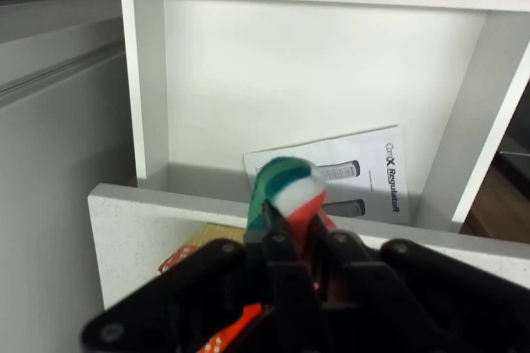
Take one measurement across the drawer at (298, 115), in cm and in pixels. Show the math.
Real span ≈ 39.2 cm
Opposite edges: (132, 115), (511, 115)
Apparent span = 511 − 132 = 379 px
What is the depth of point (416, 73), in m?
0.421
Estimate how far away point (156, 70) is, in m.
0.464
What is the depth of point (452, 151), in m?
0.416
